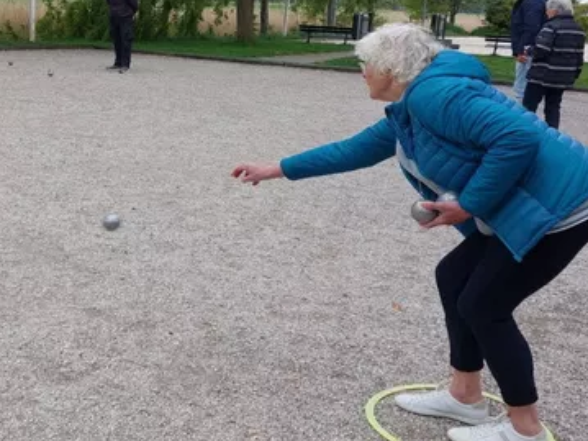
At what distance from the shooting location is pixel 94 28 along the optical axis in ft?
79.1

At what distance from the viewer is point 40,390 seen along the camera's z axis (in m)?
3.15

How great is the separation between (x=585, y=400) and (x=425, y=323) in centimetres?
89

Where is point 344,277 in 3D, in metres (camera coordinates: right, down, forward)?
(0.28, 0.32, 4.69)

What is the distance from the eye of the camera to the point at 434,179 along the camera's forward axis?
2.62 metres

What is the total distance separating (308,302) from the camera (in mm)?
4266

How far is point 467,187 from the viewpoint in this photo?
247 cm

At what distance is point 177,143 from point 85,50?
14.2 metres

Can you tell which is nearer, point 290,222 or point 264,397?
point 264,397

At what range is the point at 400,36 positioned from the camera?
2612 mm

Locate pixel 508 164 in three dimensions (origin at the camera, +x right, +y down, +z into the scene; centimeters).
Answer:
(62, -16, 241)

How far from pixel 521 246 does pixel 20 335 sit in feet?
7.45

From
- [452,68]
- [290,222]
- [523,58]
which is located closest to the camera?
[452,68]

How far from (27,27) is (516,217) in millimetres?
24577

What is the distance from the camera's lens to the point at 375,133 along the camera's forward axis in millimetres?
2961

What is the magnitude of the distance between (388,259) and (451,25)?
45614 mm

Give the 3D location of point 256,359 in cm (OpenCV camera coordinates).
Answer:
(-17, 60, 357)

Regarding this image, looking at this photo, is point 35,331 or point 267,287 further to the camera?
point 267,287

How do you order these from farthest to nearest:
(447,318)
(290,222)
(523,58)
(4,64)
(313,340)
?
(4,64)
(523,58)
(290,222)
(313,340)
(447,318)

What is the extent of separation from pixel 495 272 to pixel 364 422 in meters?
0.84

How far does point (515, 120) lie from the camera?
7.97 ft

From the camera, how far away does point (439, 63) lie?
2.61 meters
